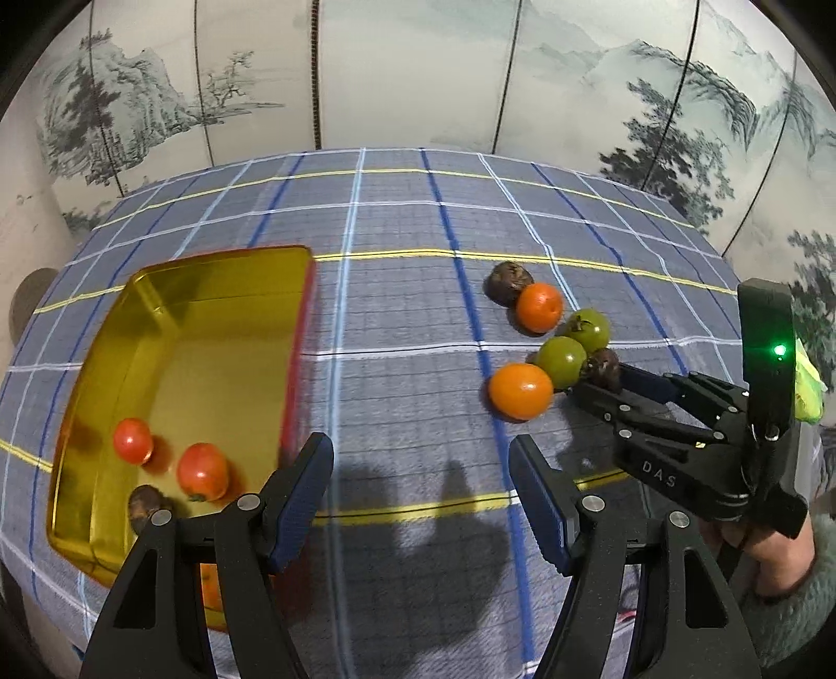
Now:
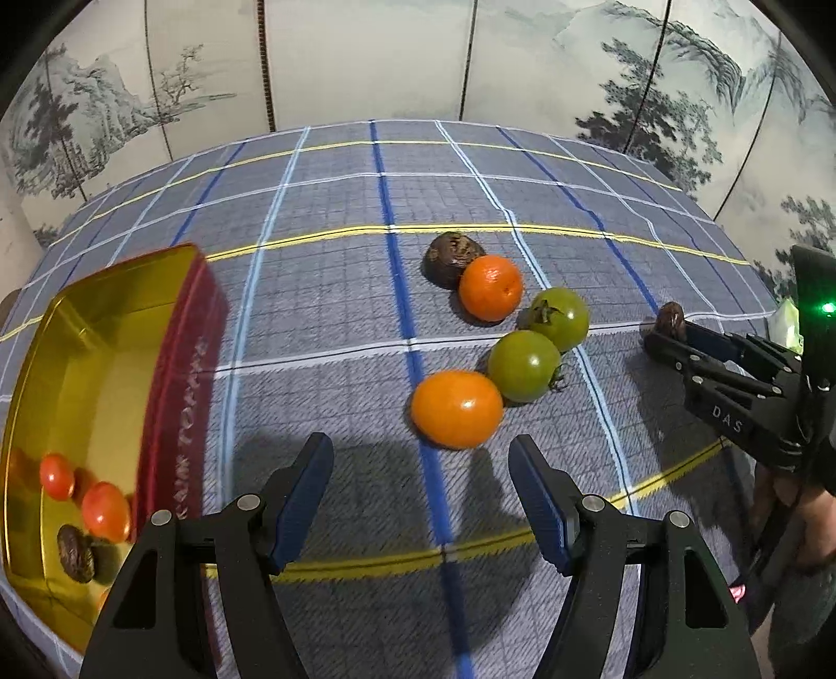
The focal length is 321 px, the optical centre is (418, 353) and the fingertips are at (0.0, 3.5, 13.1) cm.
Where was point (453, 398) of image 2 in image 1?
[517, 382]
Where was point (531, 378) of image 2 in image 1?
[567, 369]
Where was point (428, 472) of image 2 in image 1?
[498, 437]
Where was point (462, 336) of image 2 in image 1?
[518, 342]
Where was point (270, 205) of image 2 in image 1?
[346, 220]
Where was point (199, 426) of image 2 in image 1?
[308, 399]
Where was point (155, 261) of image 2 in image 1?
[252, 257]
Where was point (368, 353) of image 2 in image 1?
[449, 349]
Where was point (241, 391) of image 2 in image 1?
[344, 372]
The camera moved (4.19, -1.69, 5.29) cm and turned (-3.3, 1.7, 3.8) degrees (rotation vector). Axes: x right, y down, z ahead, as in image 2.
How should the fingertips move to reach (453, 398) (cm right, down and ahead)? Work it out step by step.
In image 1: (517, 382)
Lens distortion: too large to triangulate
Depth ≈ 12.8 cm
Right of the camera = (x - centre x) * depth / focal length = (453 - 418) * 12.8 / 321 = 1.4 cm
Down from the camera = (y - centre y) * depth / focal length = (398 - 353) * 12.8 / 321 = 1.8 cm
From the fingertips = (right, down, depth) - fingertips = (1.4, 1.8, 12.8) - (0.0, 3.5, 13.1) = (1.4, -1.7, -0.3) cm
Would the fingertips close on that exact spot? maybe
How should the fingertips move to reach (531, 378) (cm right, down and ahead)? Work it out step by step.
In image 1: (567, 369)
Lens distortion: small
With the camera's turn undone = (567, 369) rotated by (3.3, -1.7, -3.8) degrees = (556, 341)
Shift in y = 341 - 378 = -37 px
Pixels from centre = 341 - 353 = -12 px
Depth = (focal length * move down - pixels from centre * move ahead) / shift = (321 * (-1.69) - (-12) * 5.29) / (-37) = (-542.49 - (-63.48)) / (-37) = -479.01 / (-37) = 12.9 cm
Right of the camera ≈ 4.7 cm
Down from the camera ≈ 1.1 cm
From the fingertips = (right, down, depth) - fingertips = (4.7, 1.1, 12.9) - (0.0, 3.5, 13.1) = (4.7, -2.4, -0.2) cm
Would the fingertips close on that exact spot? no
